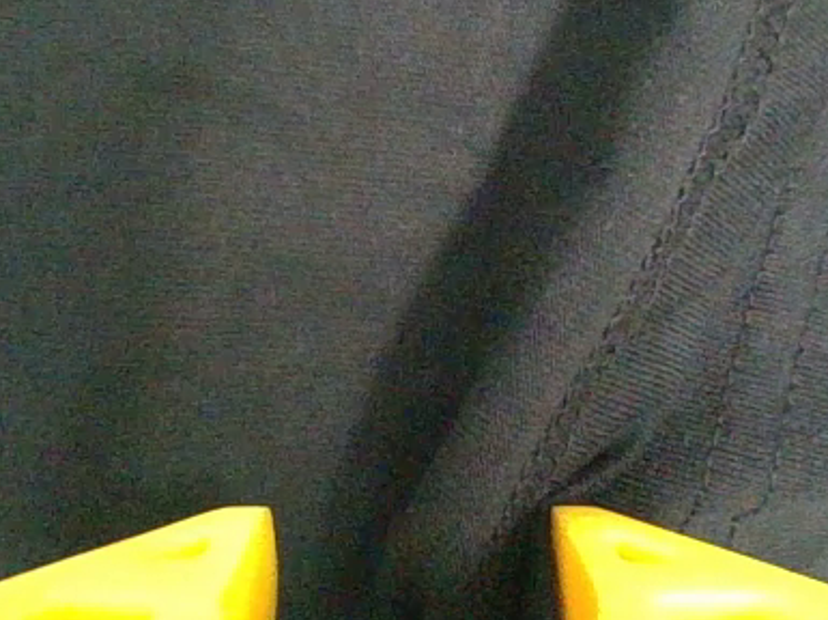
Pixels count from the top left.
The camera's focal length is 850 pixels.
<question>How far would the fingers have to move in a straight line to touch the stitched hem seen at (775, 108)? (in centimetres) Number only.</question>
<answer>6.6</answer>
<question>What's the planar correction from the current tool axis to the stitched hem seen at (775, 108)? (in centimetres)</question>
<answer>right 4.2 and up 4.3</answer>
